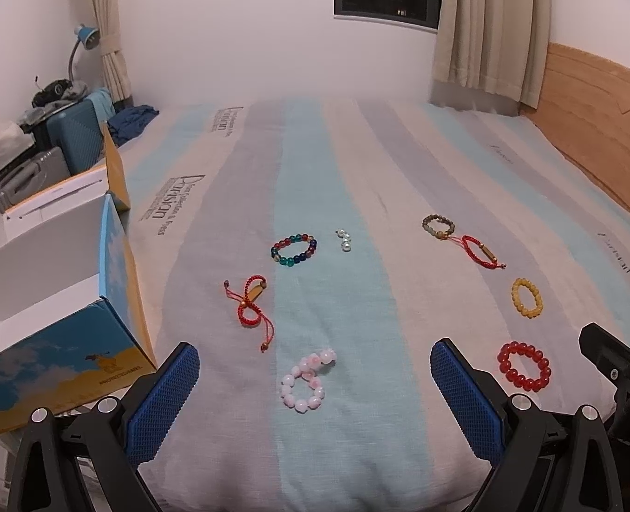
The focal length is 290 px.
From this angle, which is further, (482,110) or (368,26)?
(482,110)

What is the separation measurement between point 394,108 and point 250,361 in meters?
1.146

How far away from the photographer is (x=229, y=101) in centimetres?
109.7

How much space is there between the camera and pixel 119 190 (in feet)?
1.355

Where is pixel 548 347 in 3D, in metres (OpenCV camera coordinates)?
(0.309, 0.117, 0.268)

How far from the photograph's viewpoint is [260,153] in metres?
0.724

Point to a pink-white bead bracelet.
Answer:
(306, 384)

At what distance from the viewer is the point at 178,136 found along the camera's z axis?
876 mm

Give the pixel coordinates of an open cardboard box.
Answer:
[52,314]

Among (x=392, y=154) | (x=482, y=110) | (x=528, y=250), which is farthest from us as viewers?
(x=482, y=110)

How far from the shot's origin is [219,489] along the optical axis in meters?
0.178

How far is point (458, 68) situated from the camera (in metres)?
0.944

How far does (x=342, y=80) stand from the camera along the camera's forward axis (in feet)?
3.625

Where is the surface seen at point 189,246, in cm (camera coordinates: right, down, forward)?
(-19.3, -1.7, 41.3)

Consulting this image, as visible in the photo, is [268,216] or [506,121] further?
[506,121]

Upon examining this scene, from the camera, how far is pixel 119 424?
0.055 m

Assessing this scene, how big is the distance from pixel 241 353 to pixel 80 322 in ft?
0.544

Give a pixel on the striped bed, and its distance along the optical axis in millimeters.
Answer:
[363,171], 637 millimeters

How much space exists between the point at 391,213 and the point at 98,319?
0.453 m

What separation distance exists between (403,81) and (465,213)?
0.964 meters
